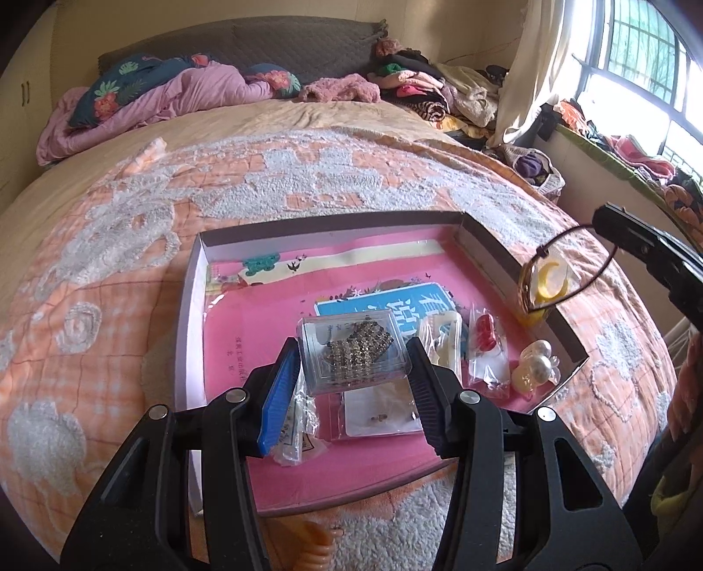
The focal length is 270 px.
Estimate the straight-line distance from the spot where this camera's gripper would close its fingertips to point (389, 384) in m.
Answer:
0.049

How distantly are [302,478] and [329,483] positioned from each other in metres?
0.016

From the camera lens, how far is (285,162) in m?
0.445

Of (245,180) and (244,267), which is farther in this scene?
(245,180)

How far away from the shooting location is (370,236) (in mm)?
283

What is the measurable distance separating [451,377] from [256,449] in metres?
0.067

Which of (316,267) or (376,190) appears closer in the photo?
(316,267)

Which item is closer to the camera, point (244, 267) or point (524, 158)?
point (244, 267)

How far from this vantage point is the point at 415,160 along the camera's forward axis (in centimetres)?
55.3

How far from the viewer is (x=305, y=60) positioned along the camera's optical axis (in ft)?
4.426

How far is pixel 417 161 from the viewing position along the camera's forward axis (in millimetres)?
544

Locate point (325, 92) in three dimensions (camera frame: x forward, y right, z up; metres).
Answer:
(1.073, -0.122, 0.902)

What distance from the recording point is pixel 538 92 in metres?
1.034

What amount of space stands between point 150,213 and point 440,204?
43.2 centimetres

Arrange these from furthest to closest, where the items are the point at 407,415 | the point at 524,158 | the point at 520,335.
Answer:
the point at 524,158 > the point at 520,335 > the point at 407,415

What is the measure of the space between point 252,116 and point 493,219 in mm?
859

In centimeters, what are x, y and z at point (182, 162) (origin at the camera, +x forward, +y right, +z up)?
(43.8, -34.5, 24.0)

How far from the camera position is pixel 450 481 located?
135 millimetres

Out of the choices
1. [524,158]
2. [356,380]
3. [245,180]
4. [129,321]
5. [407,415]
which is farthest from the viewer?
[524,158]

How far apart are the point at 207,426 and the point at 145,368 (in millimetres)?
154

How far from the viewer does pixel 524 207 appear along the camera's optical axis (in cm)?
43.6

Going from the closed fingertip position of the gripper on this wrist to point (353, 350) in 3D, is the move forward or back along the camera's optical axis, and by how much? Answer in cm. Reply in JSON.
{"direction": "back", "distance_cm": 2.2}

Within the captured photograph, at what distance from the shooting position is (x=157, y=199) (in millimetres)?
326

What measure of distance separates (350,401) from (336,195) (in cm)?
29.1

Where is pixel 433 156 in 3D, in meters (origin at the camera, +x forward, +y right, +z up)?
(0.574, 0.197, 0.293)

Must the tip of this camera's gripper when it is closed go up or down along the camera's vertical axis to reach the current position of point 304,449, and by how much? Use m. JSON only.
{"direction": "down", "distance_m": 0.058}

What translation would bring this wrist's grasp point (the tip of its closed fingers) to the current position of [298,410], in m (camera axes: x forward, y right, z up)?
(0.006, -0.029, -0.037)
